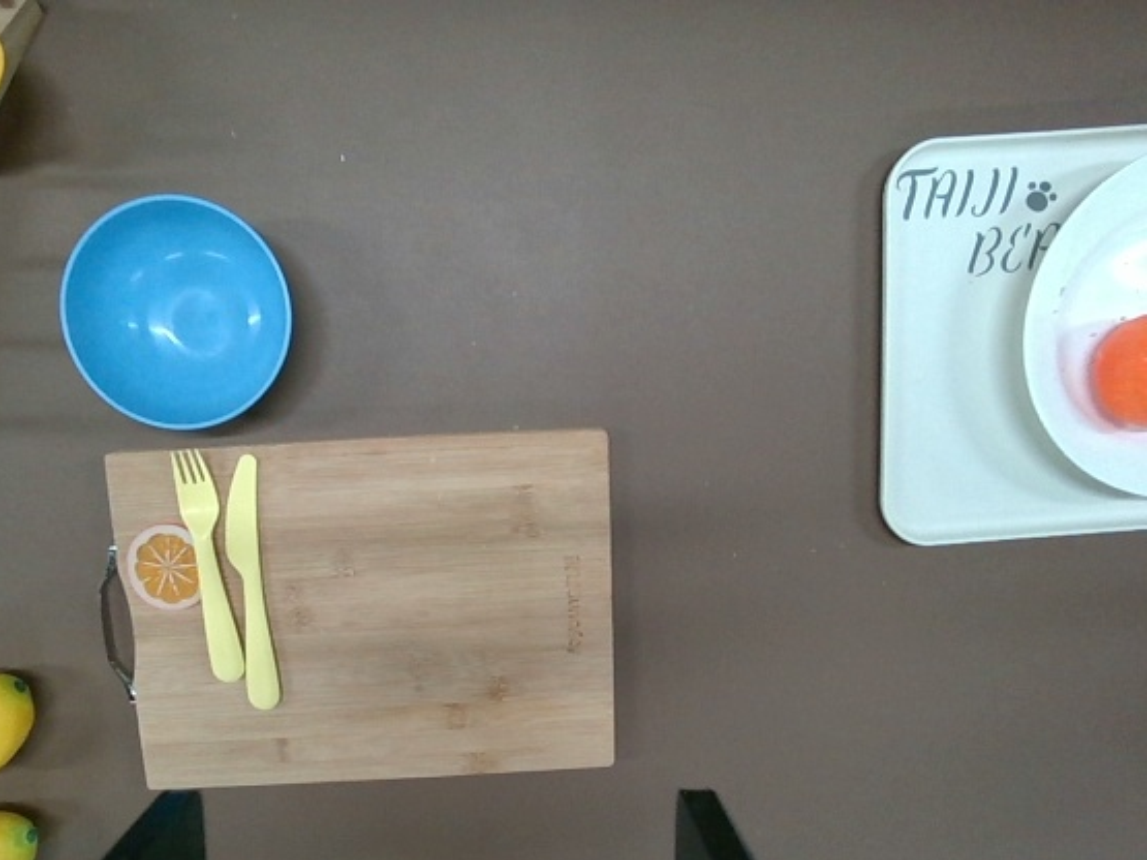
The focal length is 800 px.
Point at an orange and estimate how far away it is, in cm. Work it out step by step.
Position in the image: (162, 559)
Edge pixels: (155, 525), (168, 608)
Size in pixels = √((168 − 155)² + (608 − 525)²) = 84 px
True size ≈ 5.7 cm
Distance from the camera = focal length × true size / size in pixels = 800 × 5.7 / 84 = 54.3 cm
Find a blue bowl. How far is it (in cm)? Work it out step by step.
Position in the image: (176, 311)
Edge pixels: (175, 195), (175, 428)
Size in pixels = 428 − 195 = 233 px
True size ≈ 13.5 cm
Distance from the camera = focal length × true size / size in pixels = 800 × 13.5 / 233 = 46.4 cm
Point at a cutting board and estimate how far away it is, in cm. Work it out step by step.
Position in the image: (437, 567)
Edge pixels: (133, 620), (610, 598)
Size in pixels = √((610 − 133)² + (620 − 598)²) = 478 px
True size ≈ 32.1 cm
Distance from the camera = focal length × true size / size in pixels = 800 × 32.1 / 478 = 53.7 cm
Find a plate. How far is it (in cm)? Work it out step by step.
Position in the image: (1090, 288)
Edge pixels: (1085, 199), (1085, 472)
Size in pixels = 472 − 199 = 273 px
True size ≈ 18.1 cm
Distance from the camera = focal length × true size / size in pixels = 800 × 18.1 / 273 = 53.0 cm
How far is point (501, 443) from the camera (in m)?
0.525
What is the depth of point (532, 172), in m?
0.510
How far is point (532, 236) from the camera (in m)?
0.517
